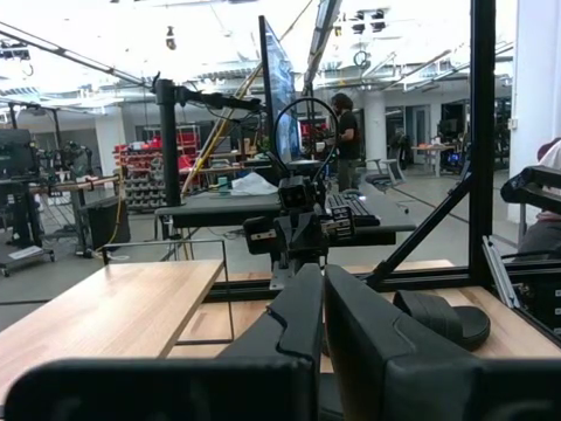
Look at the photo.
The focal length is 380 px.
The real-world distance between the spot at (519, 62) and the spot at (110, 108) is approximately 4.22 m.
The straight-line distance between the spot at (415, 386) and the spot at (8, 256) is 4.20 m.
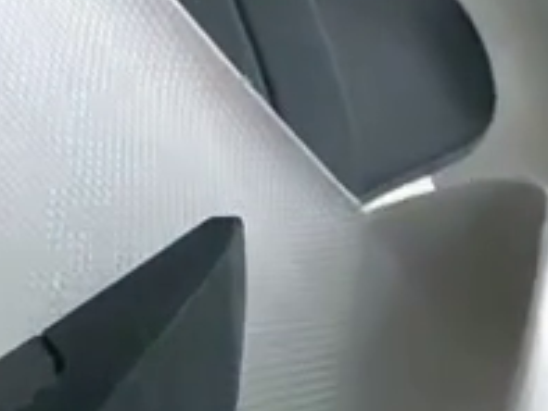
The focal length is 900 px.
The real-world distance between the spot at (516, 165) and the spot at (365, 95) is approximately 2.15 m.
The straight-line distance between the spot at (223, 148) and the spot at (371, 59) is 0.18 m.
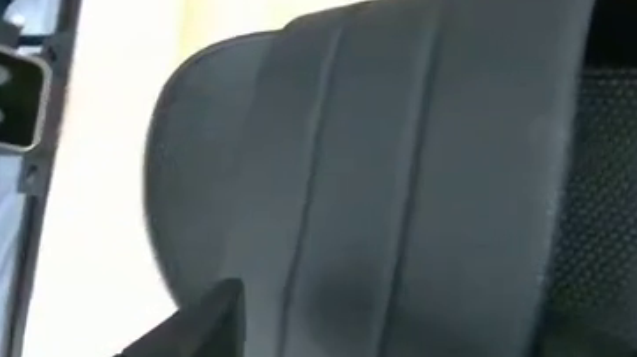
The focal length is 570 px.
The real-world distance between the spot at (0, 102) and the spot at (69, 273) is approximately 0.08 m.
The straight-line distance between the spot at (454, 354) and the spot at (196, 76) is 0.12 m.
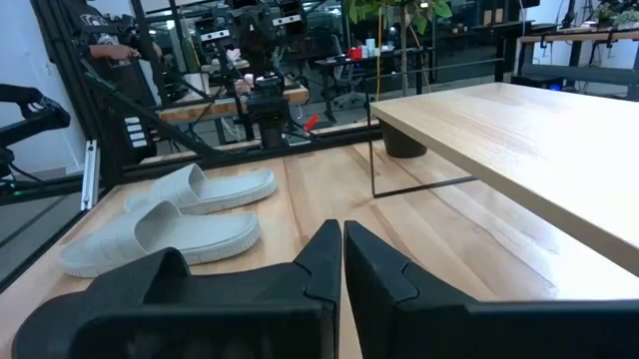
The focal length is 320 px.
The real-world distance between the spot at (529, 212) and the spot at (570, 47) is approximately 4.12 m.
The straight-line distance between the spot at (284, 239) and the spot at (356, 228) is 0.34 m.
